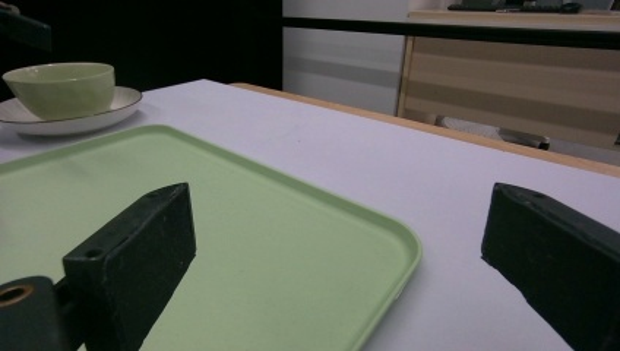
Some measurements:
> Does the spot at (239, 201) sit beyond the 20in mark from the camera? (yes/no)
No.
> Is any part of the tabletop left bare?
Yes, part of it is bare.
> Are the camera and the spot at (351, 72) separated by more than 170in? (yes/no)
No.
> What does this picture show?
A light green tray lies on a white tabletop between two black gripper jaws, with a green bowl on a plate behind it.
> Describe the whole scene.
A pale green tray with rounded corners lies on a white table, and a green bowl sits on a dark-rimmed white plate at the back left. Two black gripper jaws reach in from the left and right. Beyond the table are a dark area, a pale wall and a wooden panel with a dark bar running across.
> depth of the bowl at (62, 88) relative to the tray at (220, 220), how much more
About 5.1in.
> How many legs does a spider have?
A spider has eight legs.
